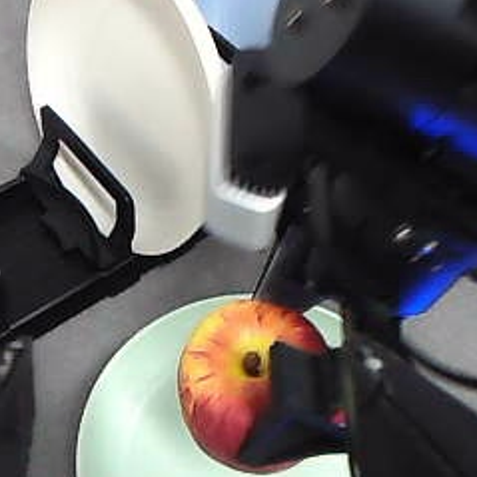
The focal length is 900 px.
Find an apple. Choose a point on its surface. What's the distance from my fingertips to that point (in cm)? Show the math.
Where the fingertips would meet: pixel (190, 367), depth ≈ 13.3 cm
Apple: pixel (226, 394), depth ≈ 36.8 cm
Ahead = object depth - fingertip depth = 36.8 - 13.3 = 23.5 cm
Right of the fingertips ≈ 1.5 cm
Down from the fingertips ≈ 5.8 cm
Straight-line distance = sqrt(ahead^2 + right^2 + down^2) = sqrt(23.5^2 + 1.5^2 + 5.8^2) = 24.3 cm
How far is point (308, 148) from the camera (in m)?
0.308
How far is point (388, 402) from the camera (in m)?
0.112
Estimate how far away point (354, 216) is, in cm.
31.9
